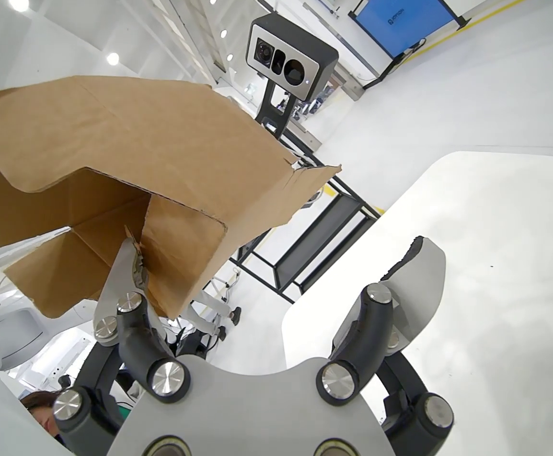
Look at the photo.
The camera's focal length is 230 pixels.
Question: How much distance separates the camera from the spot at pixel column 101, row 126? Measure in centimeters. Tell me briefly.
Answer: Depth: 6.8 centimetres.

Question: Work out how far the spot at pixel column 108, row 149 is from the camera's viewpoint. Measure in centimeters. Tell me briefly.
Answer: Roughly 6.5 centimetres from the viewpoint.

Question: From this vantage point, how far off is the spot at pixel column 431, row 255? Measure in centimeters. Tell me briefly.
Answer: Its depth is about 8.6 centimetres.

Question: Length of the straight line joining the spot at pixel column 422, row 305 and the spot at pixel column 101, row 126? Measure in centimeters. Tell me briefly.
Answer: Approximately 11.9 centimetres.

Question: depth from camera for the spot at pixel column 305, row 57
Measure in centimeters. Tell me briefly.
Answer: Maybe 15.5 centimetres.

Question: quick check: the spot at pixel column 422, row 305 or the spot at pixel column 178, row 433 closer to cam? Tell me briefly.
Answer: The spot at pixel column 178, row 433 is in front.

